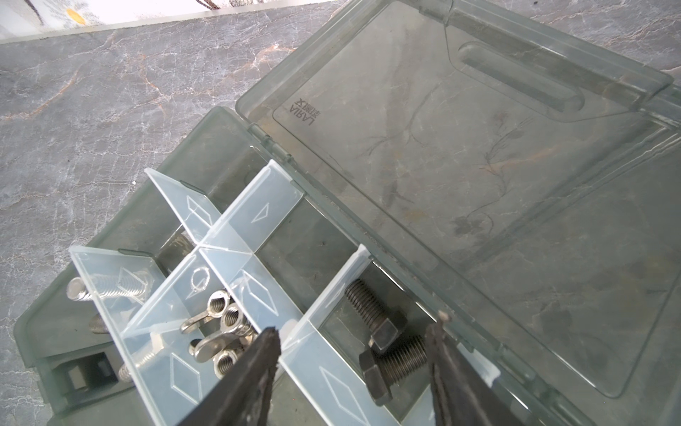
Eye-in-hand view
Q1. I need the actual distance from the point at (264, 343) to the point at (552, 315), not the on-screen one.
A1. approx. 0.166m

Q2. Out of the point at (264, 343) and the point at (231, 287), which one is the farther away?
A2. the point at (231, 287)

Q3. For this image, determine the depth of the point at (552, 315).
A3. approx. 0.146m

